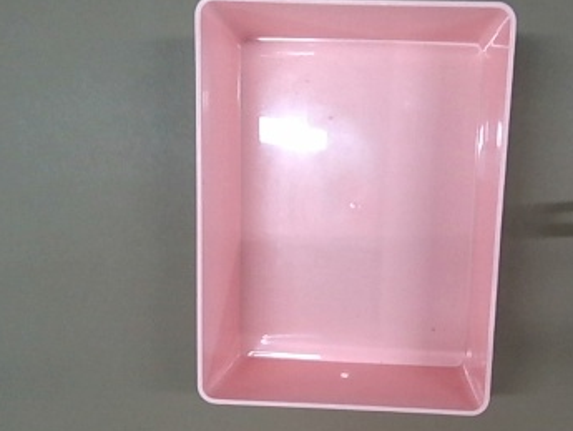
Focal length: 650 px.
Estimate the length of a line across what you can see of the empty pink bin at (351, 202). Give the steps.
Actual span: about 32.3 cm
Opposite edges: (345, 409), (356, 1)
Span in the image = sqrt((356 - 345)^2 + (409 - 1)^2) = 408 px
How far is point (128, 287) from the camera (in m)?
0.623
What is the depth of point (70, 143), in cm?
60.2
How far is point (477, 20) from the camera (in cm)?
50.5
